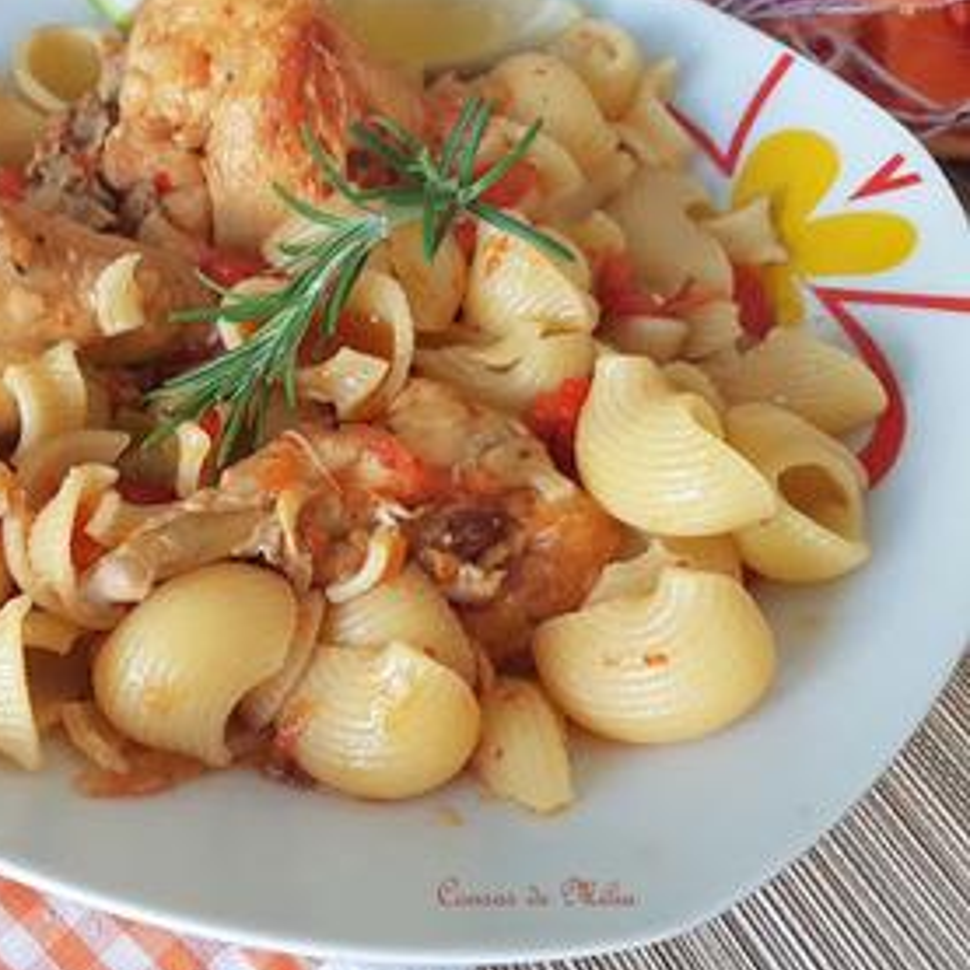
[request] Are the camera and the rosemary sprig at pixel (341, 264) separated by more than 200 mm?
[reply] Yes.
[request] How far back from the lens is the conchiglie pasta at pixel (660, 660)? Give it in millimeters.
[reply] 381 mm.
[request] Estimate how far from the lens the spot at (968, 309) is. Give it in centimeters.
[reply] 43.3 cm.
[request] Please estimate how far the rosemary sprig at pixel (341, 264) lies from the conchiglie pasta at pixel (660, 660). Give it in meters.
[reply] 0.080 m.
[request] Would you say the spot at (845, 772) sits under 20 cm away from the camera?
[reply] No.
